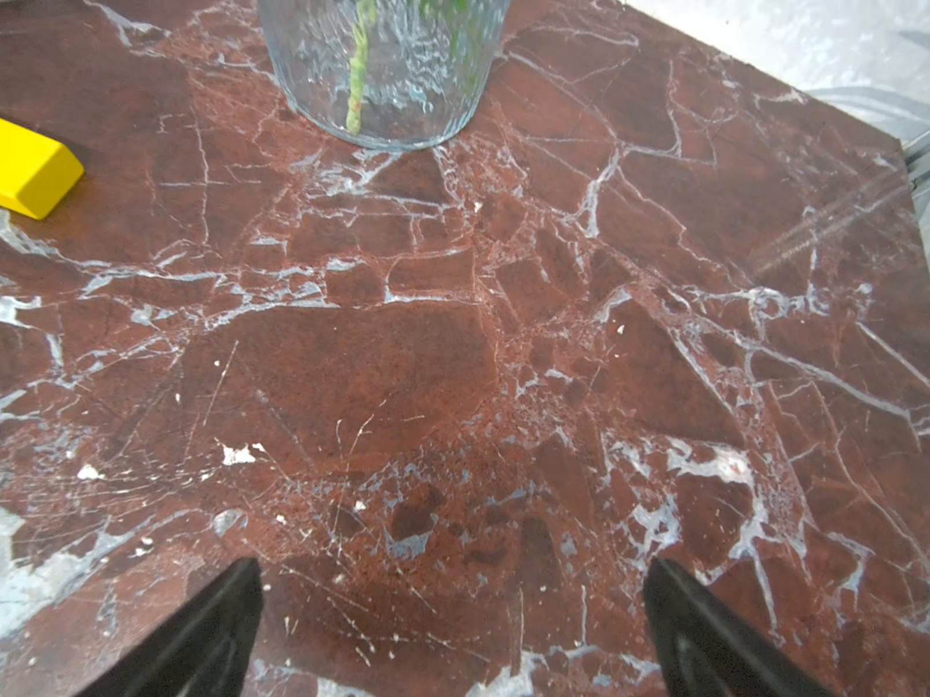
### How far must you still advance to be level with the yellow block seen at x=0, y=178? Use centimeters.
Roughly 10.5 centimeters

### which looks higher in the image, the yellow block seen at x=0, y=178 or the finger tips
The yellow block seen at x=0, y=178

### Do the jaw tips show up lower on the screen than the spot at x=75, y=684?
No

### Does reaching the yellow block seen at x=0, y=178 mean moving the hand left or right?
Left

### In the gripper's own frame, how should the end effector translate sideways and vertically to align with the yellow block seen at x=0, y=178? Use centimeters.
Left 18.2 centimeters; up 7.5 centimeters

